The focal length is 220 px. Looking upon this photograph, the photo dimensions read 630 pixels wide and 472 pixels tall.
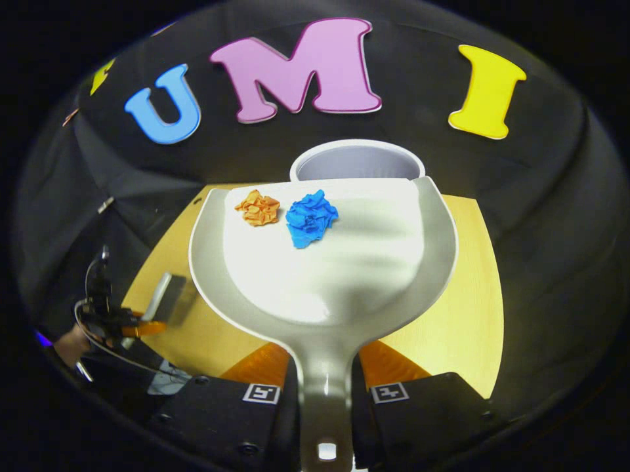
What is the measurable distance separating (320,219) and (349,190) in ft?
0.145

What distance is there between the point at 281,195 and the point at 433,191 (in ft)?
0.460

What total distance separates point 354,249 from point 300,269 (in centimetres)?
4.8

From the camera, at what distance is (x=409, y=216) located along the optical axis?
0.169 metres

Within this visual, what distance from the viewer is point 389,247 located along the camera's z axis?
6.35 inches

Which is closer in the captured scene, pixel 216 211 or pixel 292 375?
pixel 292 375

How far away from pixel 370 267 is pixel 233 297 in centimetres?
10.9

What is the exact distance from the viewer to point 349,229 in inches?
6.90

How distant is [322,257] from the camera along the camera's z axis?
0.168m

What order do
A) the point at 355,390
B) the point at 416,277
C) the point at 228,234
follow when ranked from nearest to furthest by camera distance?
the point at 355,390
the point at 416,277
the point at 228,234

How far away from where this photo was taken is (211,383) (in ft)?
0.198

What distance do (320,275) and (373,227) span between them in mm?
64

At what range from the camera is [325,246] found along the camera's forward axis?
0.563 ft

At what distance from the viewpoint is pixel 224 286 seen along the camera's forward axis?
0.489 ft

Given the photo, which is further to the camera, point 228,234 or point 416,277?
point 228,234

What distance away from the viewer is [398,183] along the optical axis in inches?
7.19

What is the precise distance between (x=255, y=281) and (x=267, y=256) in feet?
0.086

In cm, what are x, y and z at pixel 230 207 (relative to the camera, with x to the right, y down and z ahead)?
(-8.7, -3.3, 20.2)

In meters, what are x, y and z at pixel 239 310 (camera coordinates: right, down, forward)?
(-0.054, 0.059, 0.132)

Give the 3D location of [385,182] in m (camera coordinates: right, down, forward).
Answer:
(0.066, -0.058, 0.184)

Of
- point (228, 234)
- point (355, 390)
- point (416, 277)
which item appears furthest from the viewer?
point (228, 234)

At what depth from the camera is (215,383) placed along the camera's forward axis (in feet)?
0.200

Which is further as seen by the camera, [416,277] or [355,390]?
[416,277]
